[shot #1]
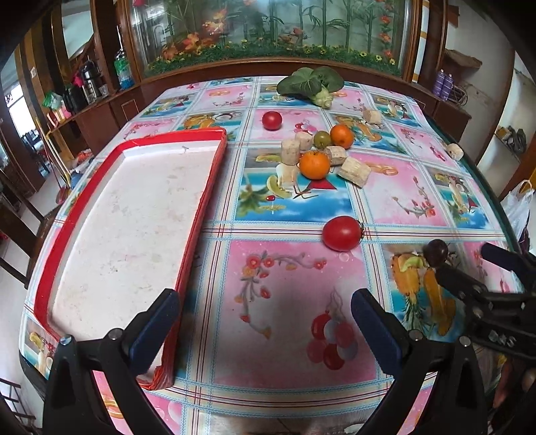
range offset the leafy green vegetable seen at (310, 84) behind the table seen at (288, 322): 18.5 centimeters.
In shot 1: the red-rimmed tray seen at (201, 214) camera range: 17.0 centimeters.
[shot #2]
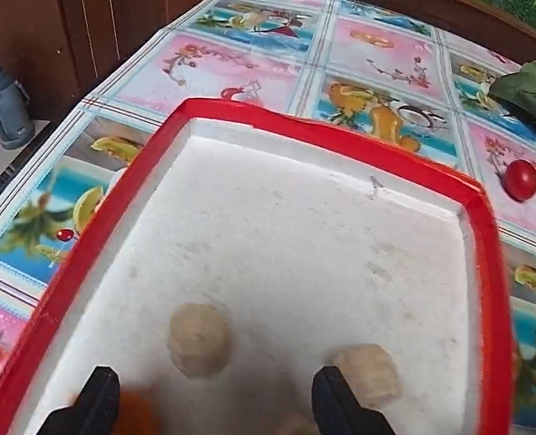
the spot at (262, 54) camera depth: 34.1 centimeters.
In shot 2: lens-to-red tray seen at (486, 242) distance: 19.6 centimeters.
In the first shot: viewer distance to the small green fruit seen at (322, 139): 24.5 centimeters.
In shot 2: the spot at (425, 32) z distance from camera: 42.6 centimeters.
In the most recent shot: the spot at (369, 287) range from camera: 18.7 centimeters.
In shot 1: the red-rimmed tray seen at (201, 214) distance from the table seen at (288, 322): 11.2 centimeters.
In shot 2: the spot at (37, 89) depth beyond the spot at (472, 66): 87.6 centimeters.
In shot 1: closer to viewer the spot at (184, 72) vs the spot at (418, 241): The spot at (418, 241).
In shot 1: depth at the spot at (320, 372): 11.6 centimeters.
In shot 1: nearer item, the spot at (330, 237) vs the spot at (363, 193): The spot at (330, 237).
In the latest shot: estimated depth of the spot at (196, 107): 22.7 centimeters.
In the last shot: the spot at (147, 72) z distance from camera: 28.5 centimeters.
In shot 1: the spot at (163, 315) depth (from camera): 8.3 centimeters.
